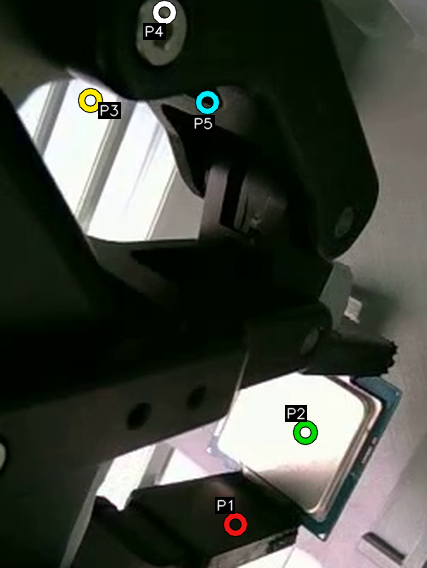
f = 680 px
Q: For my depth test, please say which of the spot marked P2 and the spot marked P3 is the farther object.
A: The spot marked P3
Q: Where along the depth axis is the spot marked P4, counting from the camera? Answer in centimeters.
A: Approximately 7.1 cm
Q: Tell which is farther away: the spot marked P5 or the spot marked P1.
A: The spot marked P1
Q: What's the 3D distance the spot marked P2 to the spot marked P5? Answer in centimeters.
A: Approximately 7.5 cm
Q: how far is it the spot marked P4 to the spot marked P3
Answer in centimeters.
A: Approximately 22.2 cm
